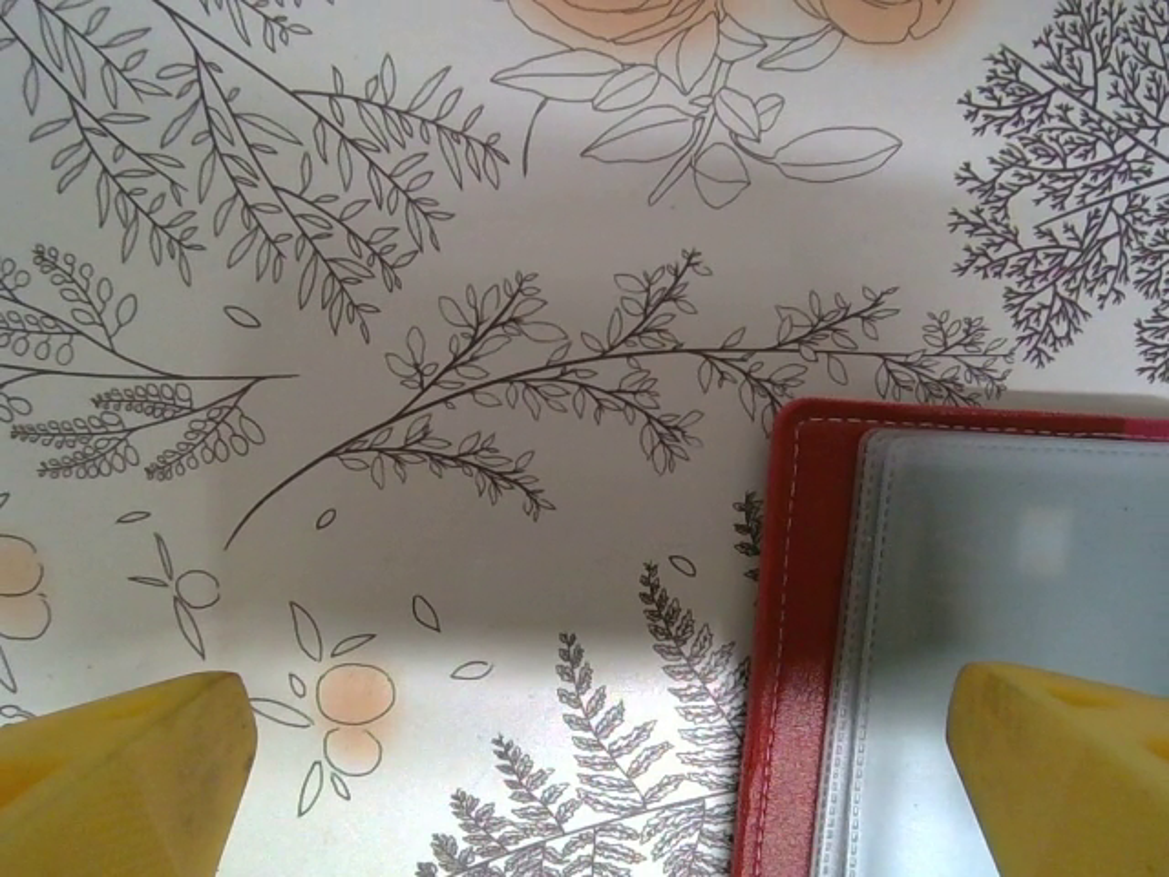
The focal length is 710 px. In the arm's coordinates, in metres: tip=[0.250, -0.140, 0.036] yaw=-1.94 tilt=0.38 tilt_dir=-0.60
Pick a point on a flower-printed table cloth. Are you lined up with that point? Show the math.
Flower-printed table cloth: at (457, 274)
Spot straight below the gripper: (589, 634)
Error right in the picture: about -0.021 m
Error up in the picture: about 0.059 m
Picture right, in the arm's axes = (cos(yaw), sin(yaw)) = (cos(-1.94), sin(-1.94)) = (-0.361, -0.933)
Picture up, in the arm's axes = (-sin(yaw), cos(yaw)) = (0.933, -0.361)
Move = error right * picture right + error up * picture up = -0.021 * (-0.361, -0.933) + 0.059 * (0.933, -0.361) = (0.063, -0.002) m
Target = tip + move = (0.250, -0.140) + (0.063, -0.002) = (0.313, -0.142) m
Length of the move = sqrt(0.063^2 + (-0.002)^2) = 0.063 m
Lined up (within 0.02 m)? 0.063 >= 0.02, so no
